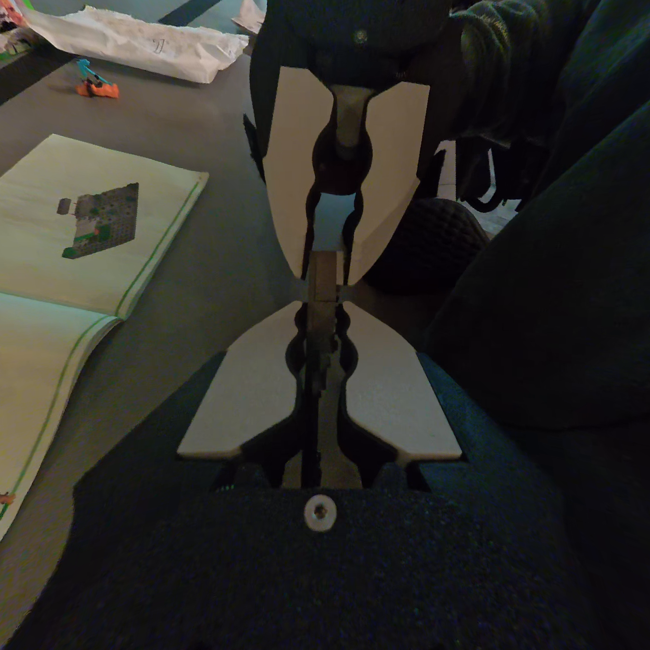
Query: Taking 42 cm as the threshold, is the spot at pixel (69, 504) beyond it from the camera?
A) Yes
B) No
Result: B
